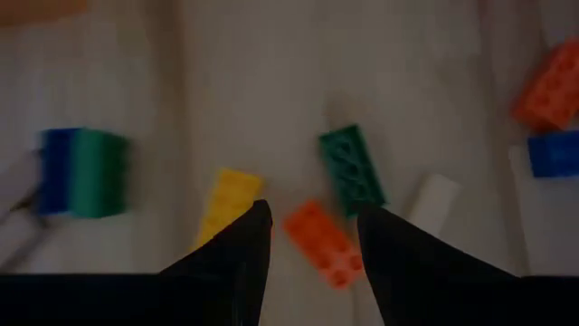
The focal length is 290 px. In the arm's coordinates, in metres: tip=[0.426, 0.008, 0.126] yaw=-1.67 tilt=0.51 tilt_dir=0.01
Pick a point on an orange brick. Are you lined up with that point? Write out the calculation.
Orange brick: pixel (323, 244)
Going straight down, the gripper lands at: (314, 214)
Error right in the image: about 0.006 m
Error up in the image: about -0.021 m
Image right, in the arm's axes = (cos(yaw), sin(yaw)) = (cos(-1.67), sin(-1.67)) = (-0.099, -0.995)
Image up, in the arm's axes = (-sin(yaw), cos(yaw)) = (0.995, -0.099)
Move = error right * image right + error up * image up = 0.006 * (-0.099, -0.995) + (-0.021) * (0.995, -0.099) = (-0.021, -0.004) m
Target = tip + move = (0.426, 0.008) + (-0.021, -0.004) = (0.405, 0.004) m
Distance to move = sqrt((-0.021)^2 + (-0.004)^2) = 0.021 m
Lined up (within 0.02 m)? 0.021 >= 0.02, so no
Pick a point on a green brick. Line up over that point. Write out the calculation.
Green brick: pixel (354, 169)
Going straight down, the gripper lands at: (314, 214)
Error right in the image: about 0.029 m
Error up in the image: about 0.032 m
Image right, in the arm's axes = (cos(yaw), sin(yaw)) = (cos(-1.67), sin(-1.67)) = (-0.099, -0.995)
Image up, in the arm's axes = (-sin(yaw), cos(yaw)) = (0.995, -0.099)
Move = error right * image right + error up * image up = 0.029 * (-0.099, -0.995) + 0.032 * (0.995, -0.099) = (0.029, -0.032) m
Target = tip + move = (0.426, 0.008) + (0.029, -0.032) = (0.455, -0.024) m
Distance to move = sqrt(0.029^2 + (-0.032)^2) = 0.043 m
Lined up before moving (within 0.02 m)? 0.043 >= 0.02, so no
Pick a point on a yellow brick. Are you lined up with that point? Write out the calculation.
Yellow brick: pixel (230, 204)
Going straight down, the gripper lands at: (314, 214)
Error right in the image: about -0.061 m
Error up in the image: about 0.008 m
Image right, in the arm's axes = (cos(yaw), sin(yaw)) = (cos(-1.67), sin(-1.67)) = (-0.099, -0.995)
Image up, in the arm's axes = (-sin(yaw), cos(yaw)) = (0.995, -0.099)
Move = error right * image right + error up * image up = -0.061 * (-0.099, -0.995) + 0.008 * (0.995, -0.099) = (0.014, 0.060) m
Target = tip + move = (0.426, 0.008) + (0.014, 0.060) = (0.440, 0.068) m
Distance to move = sqrt(0.014^2 + 0.060^2) = 0.062 m
Lined up (within 0.02 m)? 0.062 >= 0.02, so no
